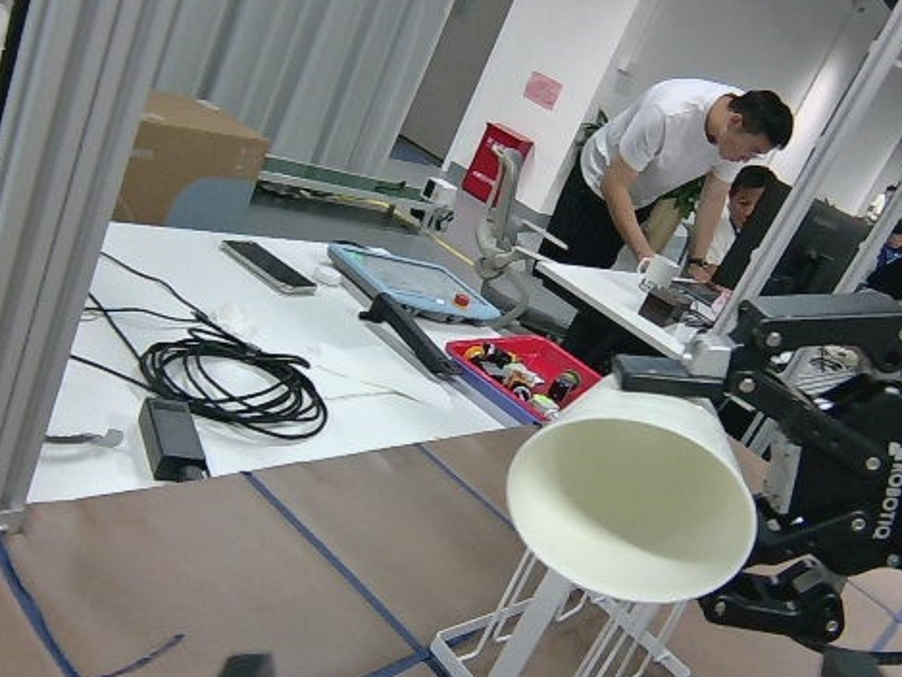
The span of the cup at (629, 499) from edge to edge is 8.0 cm.
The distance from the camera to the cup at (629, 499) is 33.4 cm.
